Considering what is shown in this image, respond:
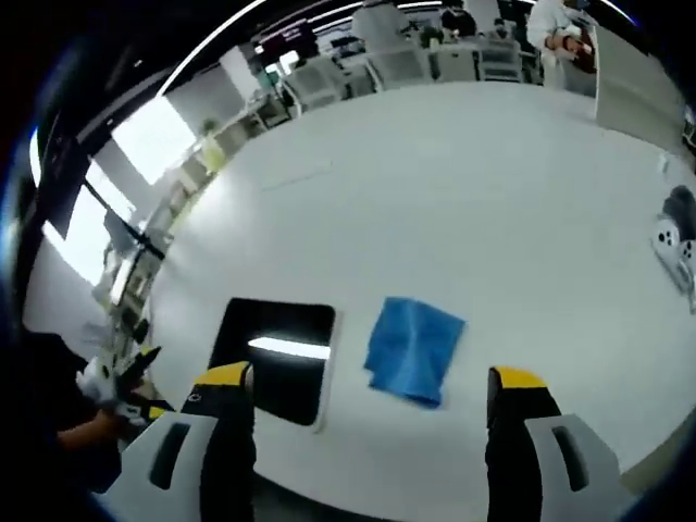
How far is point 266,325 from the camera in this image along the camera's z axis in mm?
309

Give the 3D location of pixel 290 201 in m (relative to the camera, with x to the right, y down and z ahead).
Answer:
(-0.152, -0.142, 0.474)

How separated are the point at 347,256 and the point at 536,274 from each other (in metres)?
0.262

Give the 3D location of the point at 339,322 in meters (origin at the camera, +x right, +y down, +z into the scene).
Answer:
(-0.026, 0.070, 0.281)

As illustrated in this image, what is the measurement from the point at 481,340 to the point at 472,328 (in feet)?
0.056

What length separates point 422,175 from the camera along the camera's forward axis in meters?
0.379

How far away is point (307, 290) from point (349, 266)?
0.233 feet

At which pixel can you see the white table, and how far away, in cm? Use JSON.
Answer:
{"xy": [468, 207], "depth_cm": 30.9}

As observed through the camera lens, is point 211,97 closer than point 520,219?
No

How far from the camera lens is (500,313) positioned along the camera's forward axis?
0.715 feet

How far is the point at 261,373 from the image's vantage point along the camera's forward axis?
10.59 inches

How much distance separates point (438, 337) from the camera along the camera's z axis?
222 mm

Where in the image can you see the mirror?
[274,359]

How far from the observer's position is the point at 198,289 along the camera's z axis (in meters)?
0.436

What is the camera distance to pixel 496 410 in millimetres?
71

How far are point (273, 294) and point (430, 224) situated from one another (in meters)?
0.261

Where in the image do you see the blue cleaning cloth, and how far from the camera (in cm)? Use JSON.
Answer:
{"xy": [414, 349], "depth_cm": 21.4}

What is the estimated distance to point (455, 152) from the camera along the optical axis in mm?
389

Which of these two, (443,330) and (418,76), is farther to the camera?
(418,76)

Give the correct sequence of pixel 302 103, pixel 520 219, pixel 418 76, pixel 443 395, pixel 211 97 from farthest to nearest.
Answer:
pixel 211 97
pixel 302 103
pixel 418 76
pixel 520 219
pixel 443 395
